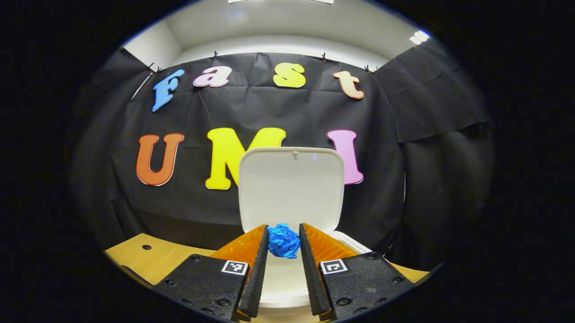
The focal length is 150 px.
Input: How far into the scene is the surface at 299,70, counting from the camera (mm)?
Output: approximately 703 mm
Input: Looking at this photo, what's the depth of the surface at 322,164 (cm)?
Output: approximately 25.2 cm
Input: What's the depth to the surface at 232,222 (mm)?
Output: approximately 516 mm
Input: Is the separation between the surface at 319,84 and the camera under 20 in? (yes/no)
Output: no
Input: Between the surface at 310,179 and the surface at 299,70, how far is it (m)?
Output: approximately 0.843 m
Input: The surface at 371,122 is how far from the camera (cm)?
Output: approximately 70.1 cm
